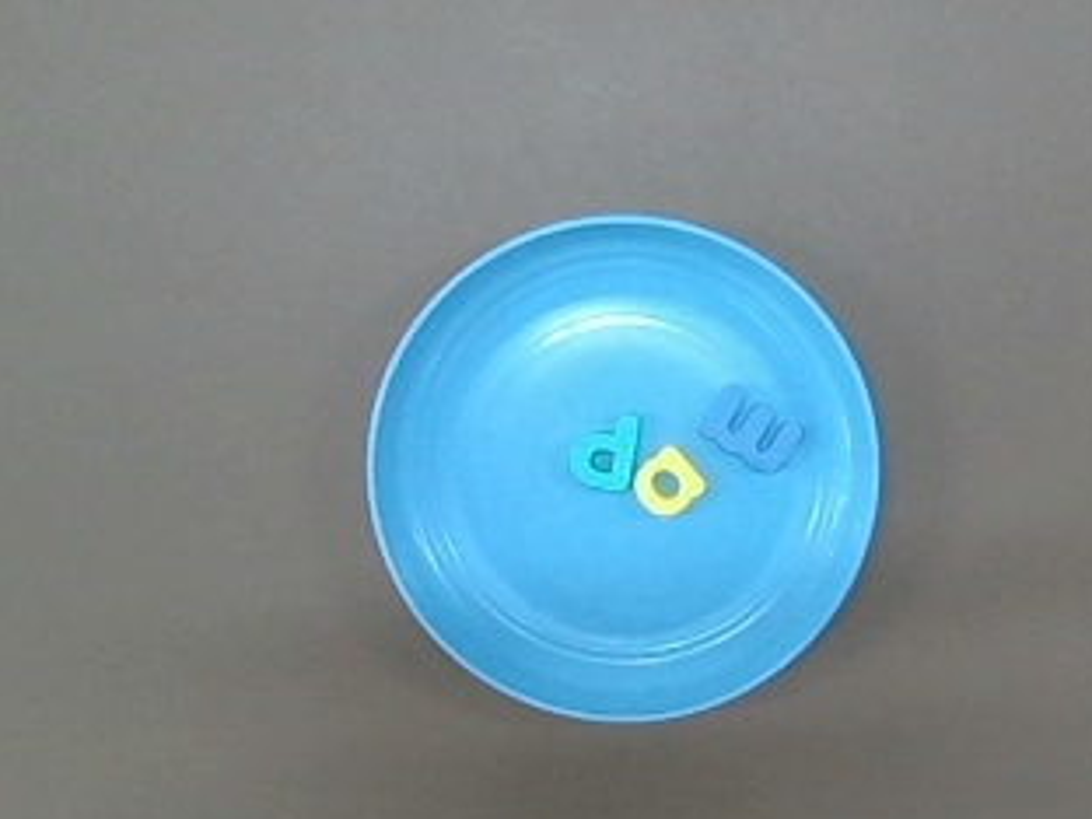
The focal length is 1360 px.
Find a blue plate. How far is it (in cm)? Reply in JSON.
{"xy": [561, 600], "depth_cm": 54.7}
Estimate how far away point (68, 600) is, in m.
0.551
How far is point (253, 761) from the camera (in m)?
0.558
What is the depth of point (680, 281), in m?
0.536
